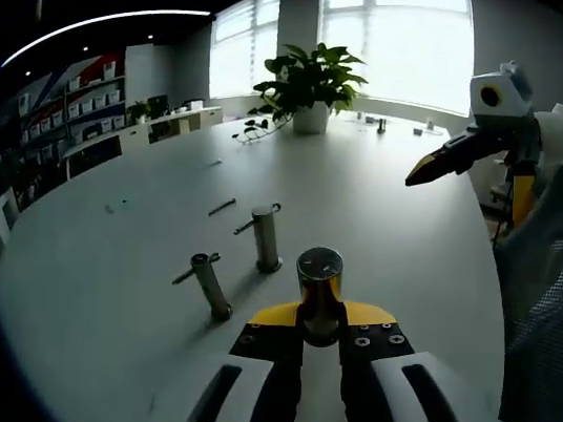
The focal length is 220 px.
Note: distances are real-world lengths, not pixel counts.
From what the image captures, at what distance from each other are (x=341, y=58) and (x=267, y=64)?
292 millimetres

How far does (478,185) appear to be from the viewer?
1.62 metres

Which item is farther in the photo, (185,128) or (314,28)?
(185,128)

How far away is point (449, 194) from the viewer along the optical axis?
342mm

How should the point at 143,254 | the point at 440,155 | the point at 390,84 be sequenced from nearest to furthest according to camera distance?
1. the point at 440,155
2. the point at 143,254
3. the point at 390,84

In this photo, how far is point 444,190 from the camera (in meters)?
0.36

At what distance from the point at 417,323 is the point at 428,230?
0.15 m

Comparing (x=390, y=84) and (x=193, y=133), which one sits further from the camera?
(x=390, y=84)

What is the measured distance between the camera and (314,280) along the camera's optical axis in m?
0.09

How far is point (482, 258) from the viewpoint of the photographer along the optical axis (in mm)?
188

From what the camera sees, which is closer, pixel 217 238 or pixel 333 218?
pixel 217 238

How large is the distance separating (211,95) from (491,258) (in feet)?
15.25

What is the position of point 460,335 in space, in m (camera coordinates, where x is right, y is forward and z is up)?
(0.144, 0.120, -0.108)

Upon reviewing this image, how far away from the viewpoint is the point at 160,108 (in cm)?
306.8

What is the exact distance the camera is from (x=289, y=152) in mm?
579

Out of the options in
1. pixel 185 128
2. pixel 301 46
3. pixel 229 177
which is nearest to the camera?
pixel 229 177

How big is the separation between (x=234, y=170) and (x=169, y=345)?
0.39 m

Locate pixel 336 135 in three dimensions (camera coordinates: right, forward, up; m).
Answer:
(0.199, 0.778, 0.280)

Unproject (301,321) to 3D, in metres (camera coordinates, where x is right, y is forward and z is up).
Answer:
(0.008, 0.090, -0.049)

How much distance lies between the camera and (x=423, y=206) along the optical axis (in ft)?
1.01

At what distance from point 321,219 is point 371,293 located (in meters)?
0.13

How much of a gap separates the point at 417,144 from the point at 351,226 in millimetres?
670

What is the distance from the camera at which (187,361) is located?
5.14 inches
